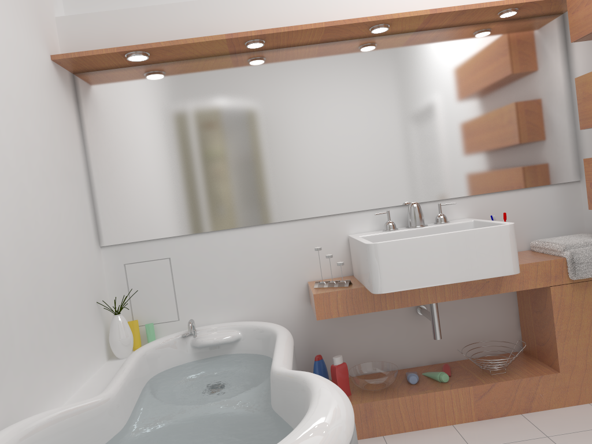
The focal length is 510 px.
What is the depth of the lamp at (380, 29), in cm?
250.6
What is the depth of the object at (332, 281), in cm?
248.7
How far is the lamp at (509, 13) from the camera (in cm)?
253.5
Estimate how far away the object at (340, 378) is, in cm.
248.9
